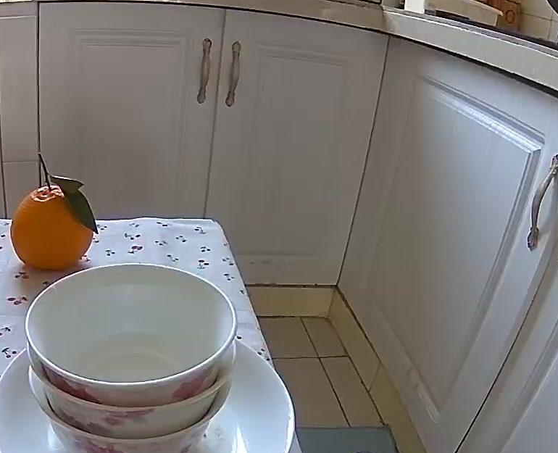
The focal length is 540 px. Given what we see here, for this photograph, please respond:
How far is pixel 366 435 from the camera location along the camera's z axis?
1103 mm

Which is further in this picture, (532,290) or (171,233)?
(532,290)

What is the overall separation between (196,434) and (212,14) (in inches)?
38.68

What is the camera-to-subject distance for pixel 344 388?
4.053 feet

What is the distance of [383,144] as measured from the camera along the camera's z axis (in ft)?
4.03

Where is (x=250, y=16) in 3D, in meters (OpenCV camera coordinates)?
(-0.044, -0.447, 1.085)

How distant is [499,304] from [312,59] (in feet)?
2.15

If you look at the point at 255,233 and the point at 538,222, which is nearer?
the point at 538,222

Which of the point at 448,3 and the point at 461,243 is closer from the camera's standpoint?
the point at 461,243

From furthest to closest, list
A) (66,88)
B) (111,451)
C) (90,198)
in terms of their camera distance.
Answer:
(90,198)
(66,88)
(111,451)

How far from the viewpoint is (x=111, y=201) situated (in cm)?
118.7

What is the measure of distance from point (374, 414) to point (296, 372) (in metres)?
0.22

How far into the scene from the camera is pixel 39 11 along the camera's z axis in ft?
3.16

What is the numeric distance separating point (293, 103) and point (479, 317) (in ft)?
2.01

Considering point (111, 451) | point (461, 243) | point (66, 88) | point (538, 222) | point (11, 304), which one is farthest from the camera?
point (66, 88)

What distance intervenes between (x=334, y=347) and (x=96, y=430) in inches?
46.75

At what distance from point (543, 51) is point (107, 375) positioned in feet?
2.26

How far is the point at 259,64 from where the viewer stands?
1.14 metres

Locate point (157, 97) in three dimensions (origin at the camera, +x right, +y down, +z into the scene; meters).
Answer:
(-0.248, -0.281, 1.114)

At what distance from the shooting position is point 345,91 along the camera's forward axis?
3.986ft

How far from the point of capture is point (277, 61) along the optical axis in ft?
3.76

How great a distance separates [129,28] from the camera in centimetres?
103.4

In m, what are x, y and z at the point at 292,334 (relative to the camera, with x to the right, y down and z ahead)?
(0.037, 0.279, 1.395)
